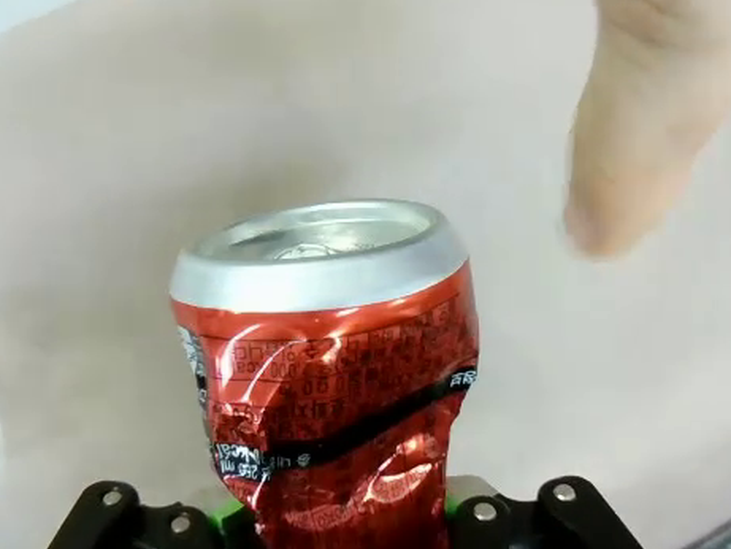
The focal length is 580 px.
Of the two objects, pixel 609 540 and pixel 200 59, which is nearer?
pixel 609 540

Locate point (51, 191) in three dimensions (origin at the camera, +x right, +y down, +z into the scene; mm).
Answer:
(-89, -25, 146)

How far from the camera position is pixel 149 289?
159 millimetres

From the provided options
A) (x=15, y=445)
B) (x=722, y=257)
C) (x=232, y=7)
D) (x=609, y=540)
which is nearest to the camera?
(x=609, y=540)

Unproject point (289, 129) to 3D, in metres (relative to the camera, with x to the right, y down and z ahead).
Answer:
(-0.021, -0.040, 0.155)

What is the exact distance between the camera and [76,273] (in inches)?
6.03

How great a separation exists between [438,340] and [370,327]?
15mm

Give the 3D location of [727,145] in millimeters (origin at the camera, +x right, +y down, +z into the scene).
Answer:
(135, -49, 182)

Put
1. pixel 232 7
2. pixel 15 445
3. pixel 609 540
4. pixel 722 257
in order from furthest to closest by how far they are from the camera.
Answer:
pixel 722 257, pixel 15 445, pixel 232 7, pixel 609 540

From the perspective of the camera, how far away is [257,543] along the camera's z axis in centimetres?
11.1

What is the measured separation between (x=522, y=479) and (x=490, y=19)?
0.159m

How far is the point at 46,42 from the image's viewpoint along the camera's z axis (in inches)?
5.31

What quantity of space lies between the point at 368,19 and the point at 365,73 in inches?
0.62

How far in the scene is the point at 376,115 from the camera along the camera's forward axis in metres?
0.158

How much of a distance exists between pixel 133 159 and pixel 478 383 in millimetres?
127

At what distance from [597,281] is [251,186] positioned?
0.117m

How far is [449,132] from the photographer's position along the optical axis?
0.536 ft

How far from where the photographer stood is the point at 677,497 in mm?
222

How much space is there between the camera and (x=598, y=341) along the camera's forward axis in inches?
7.52

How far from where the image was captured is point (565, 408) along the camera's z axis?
7.71 inches

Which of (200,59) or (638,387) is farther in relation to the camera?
(638,387)

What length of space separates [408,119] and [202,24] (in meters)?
0.064

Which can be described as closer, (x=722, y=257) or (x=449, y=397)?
(x=449, y=397)
